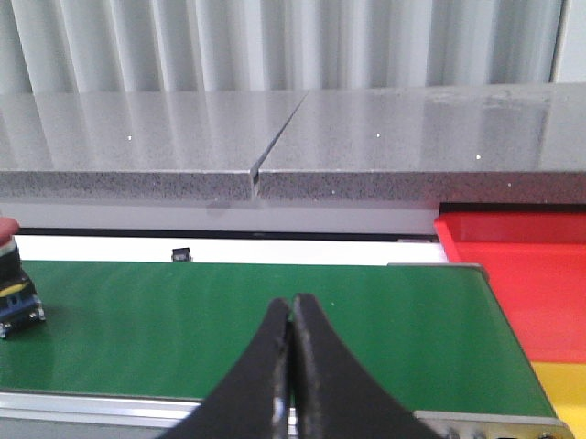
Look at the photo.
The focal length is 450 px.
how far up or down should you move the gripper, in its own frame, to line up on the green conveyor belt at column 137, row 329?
Down 4.6 inches
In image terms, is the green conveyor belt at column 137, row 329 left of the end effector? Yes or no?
Yes
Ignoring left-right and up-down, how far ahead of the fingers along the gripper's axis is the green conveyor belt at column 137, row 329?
6.6 inches
